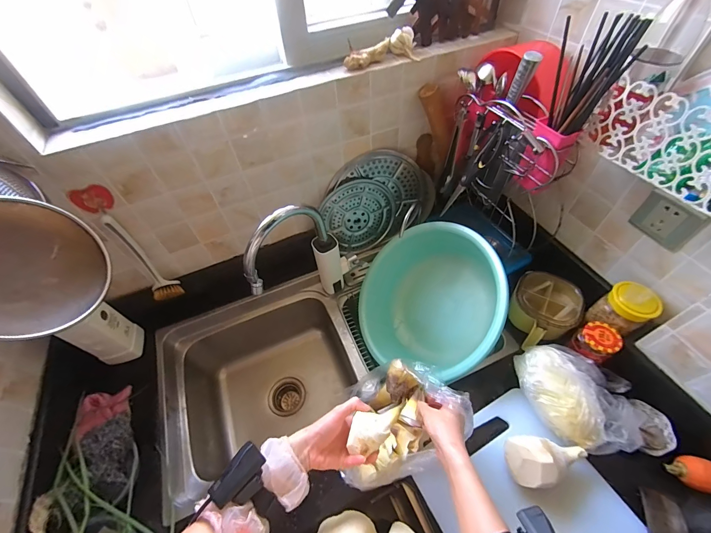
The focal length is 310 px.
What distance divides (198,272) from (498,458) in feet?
2.549

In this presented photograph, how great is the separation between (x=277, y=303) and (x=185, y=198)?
0.370 metres

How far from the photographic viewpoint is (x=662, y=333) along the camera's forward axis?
0.560 m

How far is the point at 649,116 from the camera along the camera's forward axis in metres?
0.440

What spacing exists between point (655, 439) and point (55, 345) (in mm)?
1251

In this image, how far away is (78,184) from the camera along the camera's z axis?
540mm

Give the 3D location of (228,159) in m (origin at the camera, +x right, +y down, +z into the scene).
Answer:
(-0.256, -0.216, 0.627)

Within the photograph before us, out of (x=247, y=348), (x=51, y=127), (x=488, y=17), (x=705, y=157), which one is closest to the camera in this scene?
(x=705, y=157)

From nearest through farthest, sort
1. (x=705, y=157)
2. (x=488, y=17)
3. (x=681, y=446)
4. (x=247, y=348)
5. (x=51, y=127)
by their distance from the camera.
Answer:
(x=705, y=157) < (x=51, y=127) < (x=681, y=446) < (x=488, y=17) < (x=247, y=348)

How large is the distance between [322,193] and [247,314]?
0.399 meters

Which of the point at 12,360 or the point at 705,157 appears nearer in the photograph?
the point at 705,157

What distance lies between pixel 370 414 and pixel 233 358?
0.661 m

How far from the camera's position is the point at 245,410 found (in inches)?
35.54

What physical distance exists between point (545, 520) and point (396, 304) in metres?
0.548

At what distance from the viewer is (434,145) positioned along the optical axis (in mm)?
805

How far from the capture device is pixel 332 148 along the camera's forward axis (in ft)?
2.296

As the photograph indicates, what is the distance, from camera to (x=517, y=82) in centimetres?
57.2

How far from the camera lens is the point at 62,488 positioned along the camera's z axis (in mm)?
542

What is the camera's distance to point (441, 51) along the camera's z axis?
25.74 inches

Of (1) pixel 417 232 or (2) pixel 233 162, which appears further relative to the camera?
(1) pixel 417 232

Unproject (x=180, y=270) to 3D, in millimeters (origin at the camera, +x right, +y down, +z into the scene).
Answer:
(-430, 9, 765)

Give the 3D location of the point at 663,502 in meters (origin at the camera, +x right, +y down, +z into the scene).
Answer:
(0.531, 0.407, 0.536)

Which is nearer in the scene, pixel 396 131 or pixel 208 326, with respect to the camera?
pixel 396 131
